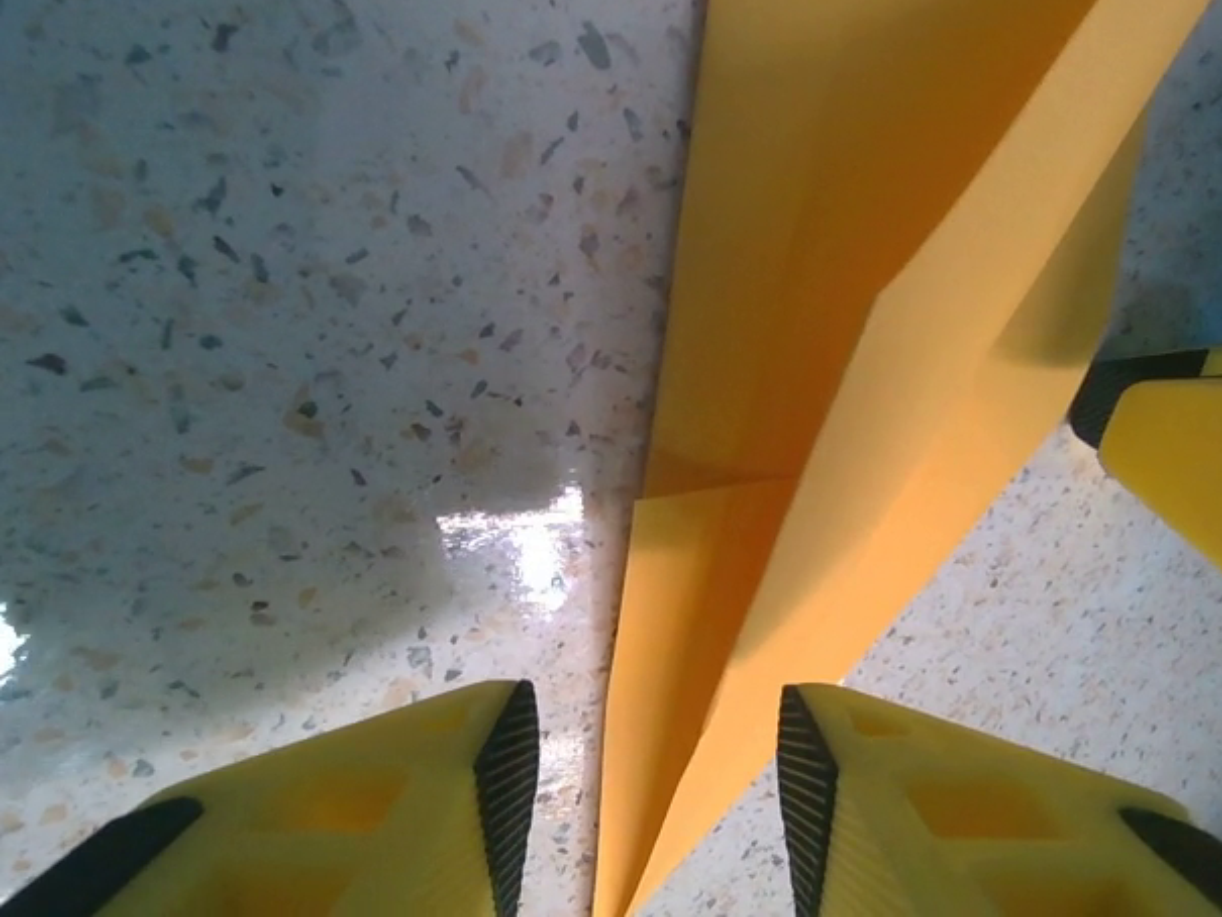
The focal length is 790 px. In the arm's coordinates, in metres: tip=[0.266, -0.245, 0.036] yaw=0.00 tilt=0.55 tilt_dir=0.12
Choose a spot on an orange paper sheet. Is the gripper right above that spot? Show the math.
Orange paper sheet: at (918, 134)
Where the gripper would land: (563, 605)
Error right in the image ≈ 0.053 m
Error up in the image ≈ 0.063 m
Image right, in the arm's axes = (cos(yaw), sin(yaw)) = (cos(0.00), sin(0.00)) = (1.000, 0.000)
Image up, in the arm's axes = (-sin(yaw), cos(yaw)) = (0.000, 1.000)
Move = error right × image right + error up × image up = 0.053 × (1.000, 0.000) + 0.063 × (0.000, 1.000) = (0.053, 0.063) m
Target = tip + move = (0.266, -0.245) + (0.053, 0.063) = (0.319, -0.182) m
Length of the move = √(0.053² + 0.063²) = 0.082 m
Lined up (within 0.02 m)? 0.082 ≥ 0.02, so no
